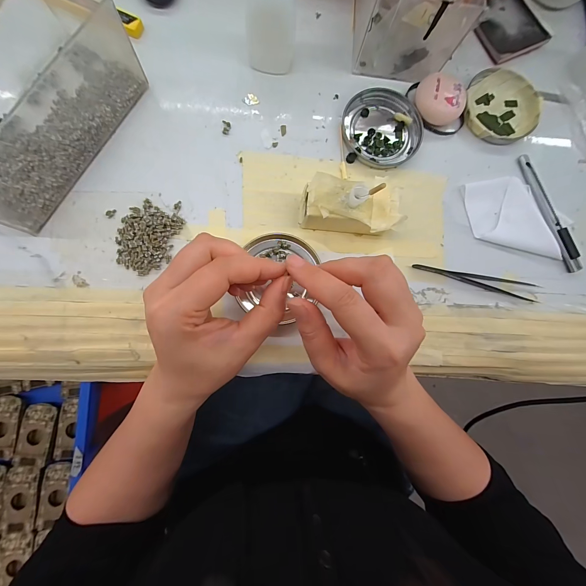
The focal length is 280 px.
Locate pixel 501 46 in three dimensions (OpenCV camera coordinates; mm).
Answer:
(222, -263, 297)

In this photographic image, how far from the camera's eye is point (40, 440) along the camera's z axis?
455 millimetres

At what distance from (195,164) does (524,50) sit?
0.371 metres

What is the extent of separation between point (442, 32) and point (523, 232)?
0.668ft

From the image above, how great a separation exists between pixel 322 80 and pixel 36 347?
355mm

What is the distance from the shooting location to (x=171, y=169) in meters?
0.255

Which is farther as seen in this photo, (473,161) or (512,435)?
(512,435)

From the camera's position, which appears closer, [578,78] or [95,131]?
[95,131]

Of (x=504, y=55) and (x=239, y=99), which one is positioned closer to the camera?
(x=239, y=99)

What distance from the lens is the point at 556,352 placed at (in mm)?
260

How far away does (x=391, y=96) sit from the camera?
0.279m

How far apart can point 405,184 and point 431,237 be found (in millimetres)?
58

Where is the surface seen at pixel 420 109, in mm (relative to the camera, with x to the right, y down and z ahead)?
(125, -180, 272)

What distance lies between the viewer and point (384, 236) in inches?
10.38

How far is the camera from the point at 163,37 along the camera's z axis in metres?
0.269

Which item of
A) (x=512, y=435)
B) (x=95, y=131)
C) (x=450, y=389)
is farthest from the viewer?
(x=512, y=435)

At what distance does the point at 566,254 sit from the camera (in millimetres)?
273

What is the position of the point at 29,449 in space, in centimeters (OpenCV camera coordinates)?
(-43.6, 25.8, 45.1)

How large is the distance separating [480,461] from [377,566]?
0.545 feet

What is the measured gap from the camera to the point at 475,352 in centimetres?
25.9

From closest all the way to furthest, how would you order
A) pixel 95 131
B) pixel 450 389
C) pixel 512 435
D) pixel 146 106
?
pixel 95 131, pixel 146 106, pixel 450 389, pixel 512 435

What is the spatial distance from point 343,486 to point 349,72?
1.315 ft

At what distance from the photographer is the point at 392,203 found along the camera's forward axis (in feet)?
0.766
